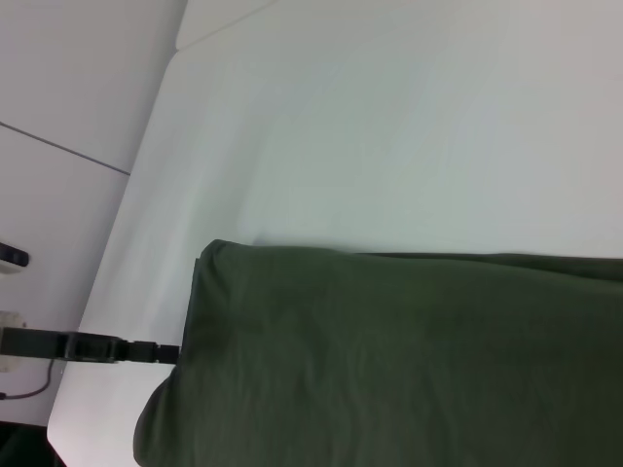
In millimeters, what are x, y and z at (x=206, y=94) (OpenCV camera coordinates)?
(-142, -183, 765)

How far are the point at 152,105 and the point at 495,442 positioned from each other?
2.669 feet

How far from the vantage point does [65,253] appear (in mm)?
897

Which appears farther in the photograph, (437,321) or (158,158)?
(158,158)

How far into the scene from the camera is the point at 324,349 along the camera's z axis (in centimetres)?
41.0

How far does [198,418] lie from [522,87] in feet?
1.18

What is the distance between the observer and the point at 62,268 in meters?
0.90

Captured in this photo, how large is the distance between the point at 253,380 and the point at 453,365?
0.19 meters

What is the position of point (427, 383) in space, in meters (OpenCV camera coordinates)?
(0.062, 0.083, 0.333)

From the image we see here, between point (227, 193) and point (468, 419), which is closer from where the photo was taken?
point (468, 419)

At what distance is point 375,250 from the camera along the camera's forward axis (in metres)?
0.41

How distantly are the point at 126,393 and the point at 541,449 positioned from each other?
1.733 feet

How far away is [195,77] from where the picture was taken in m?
0.82

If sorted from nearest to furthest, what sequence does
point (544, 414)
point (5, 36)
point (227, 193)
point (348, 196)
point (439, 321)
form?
point (544, 414) → point (439, 321) → point (348, 196) → point (227, 193) → point (5, 36)

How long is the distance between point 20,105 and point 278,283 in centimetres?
58.2

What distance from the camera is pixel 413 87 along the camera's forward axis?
426 mm

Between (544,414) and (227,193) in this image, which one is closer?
(544,414)

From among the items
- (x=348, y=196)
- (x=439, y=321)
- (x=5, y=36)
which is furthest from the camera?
(x=5, y=36)

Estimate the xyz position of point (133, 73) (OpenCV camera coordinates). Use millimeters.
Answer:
(-288, -256, 933)

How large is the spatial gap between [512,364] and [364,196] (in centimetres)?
17.8

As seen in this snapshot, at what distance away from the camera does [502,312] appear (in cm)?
30.8

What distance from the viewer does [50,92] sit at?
0.86m

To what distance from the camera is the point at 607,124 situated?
300 millimetres
